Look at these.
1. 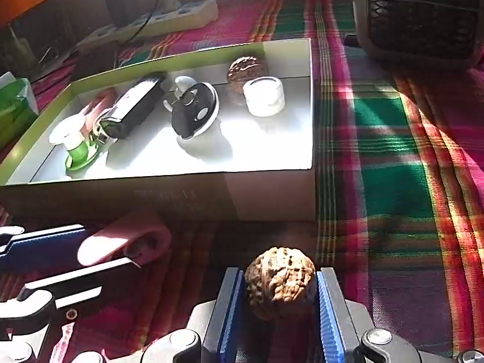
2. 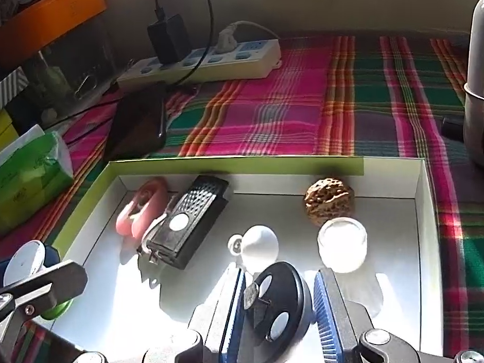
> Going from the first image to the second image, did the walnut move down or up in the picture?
Up
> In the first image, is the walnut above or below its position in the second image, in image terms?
Below
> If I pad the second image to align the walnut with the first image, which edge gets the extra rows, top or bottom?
Top
